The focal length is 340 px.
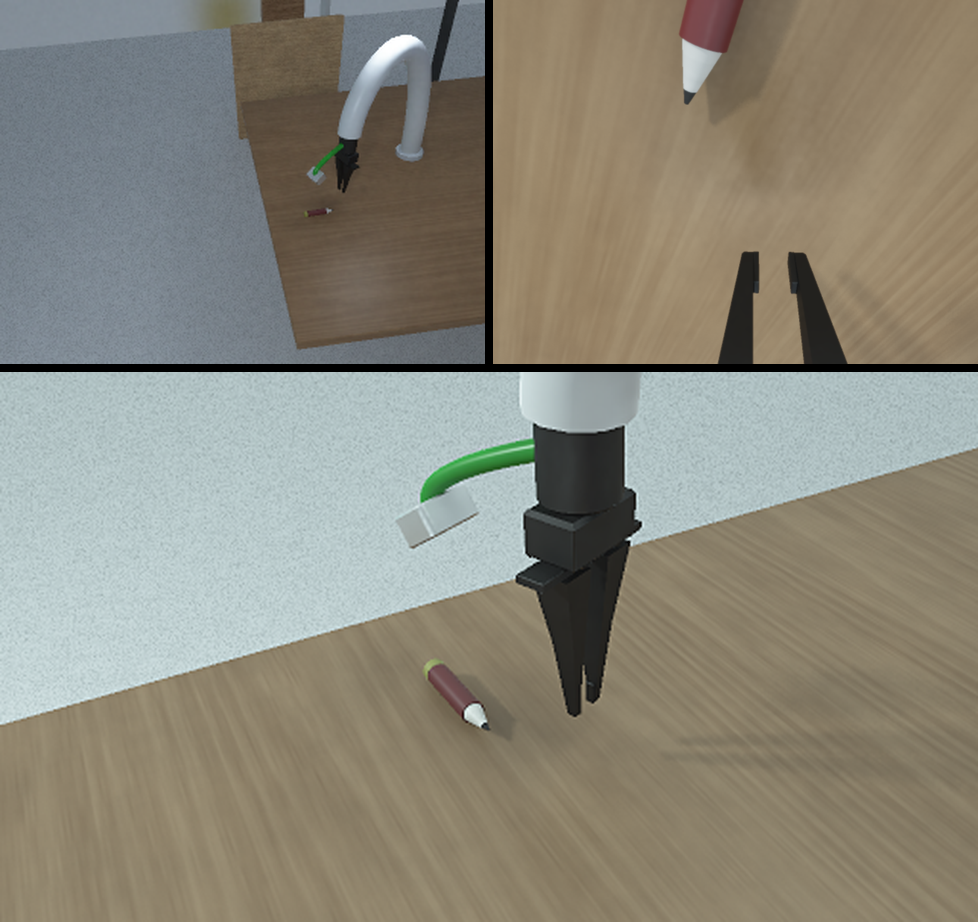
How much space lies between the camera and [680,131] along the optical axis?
0.146 metres

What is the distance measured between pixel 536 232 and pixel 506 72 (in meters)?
0.083

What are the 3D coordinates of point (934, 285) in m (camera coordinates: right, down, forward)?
(0.116, 0.060, 0.195)

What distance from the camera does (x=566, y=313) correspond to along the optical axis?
0.707ft

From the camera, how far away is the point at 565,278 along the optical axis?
19.8cm

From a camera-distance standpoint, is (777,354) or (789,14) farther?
(777,354)

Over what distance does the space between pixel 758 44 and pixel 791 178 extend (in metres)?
0.061

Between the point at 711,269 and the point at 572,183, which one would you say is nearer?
the point at 572,183

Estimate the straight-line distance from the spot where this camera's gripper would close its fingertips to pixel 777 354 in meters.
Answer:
0.134

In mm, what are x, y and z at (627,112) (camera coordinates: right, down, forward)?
(-44, -28, 142)

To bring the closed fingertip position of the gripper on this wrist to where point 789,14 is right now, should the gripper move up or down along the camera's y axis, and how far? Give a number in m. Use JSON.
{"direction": "up", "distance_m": 0.089}

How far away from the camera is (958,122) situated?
0.140m

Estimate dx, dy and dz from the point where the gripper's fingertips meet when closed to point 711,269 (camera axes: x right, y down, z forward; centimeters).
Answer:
(-2.9, 1.8, 5.2)

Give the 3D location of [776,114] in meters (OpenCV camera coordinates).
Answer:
(0.017, -0.028, 0.140)

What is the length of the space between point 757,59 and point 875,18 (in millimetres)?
44

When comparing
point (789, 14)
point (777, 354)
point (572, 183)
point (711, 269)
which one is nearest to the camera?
point (789, 14)

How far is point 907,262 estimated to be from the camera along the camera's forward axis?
185 mm

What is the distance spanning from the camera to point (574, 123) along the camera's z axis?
0.476 ft

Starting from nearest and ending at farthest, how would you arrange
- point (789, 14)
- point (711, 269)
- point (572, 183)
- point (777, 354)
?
point (789, 14), point (572, 183), point (711, 269), point (777, 354)

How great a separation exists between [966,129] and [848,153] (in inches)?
1.95

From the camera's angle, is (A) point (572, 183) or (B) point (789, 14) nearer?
(B) point (789, 14)

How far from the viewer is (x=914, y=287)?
19.6cm

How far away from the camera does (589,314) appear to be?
0.708 feet

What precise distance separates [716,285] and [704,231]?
0.041 m

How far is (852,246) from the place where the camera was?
0.180m

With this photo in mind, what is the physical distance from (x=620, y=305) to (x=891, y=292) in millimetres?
162
